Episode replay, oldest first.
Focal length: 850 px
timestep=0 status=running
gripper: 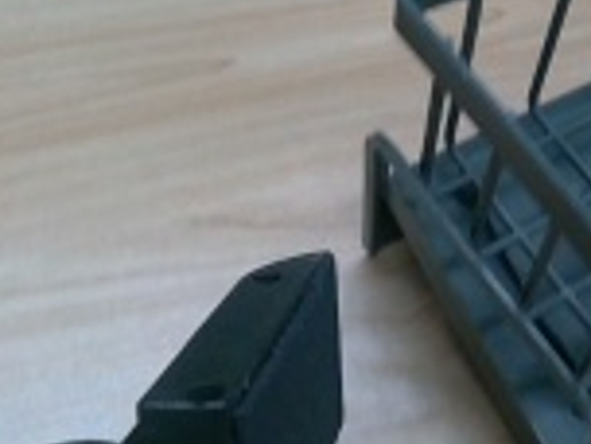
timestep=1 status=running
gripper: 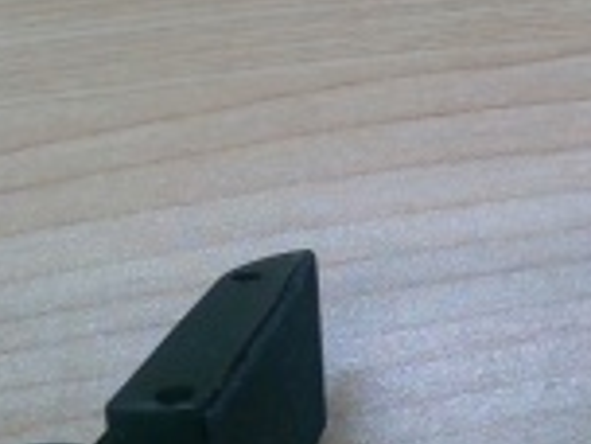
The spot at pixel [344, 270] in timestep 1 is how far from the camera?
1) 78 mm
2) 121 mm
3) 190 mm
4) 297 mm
2

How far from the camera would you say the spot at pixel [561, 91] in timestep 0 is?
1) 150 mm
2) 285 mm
2

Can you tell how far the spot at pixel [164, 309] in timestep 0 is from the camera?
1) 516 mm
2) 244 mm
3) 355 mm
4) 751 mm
2

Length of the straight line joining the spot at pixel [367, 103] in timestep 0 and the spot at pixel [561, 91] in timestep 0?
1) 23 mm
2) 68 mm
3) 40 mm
2

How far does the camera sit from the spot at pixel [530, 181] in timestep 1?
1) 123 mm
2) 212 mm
1

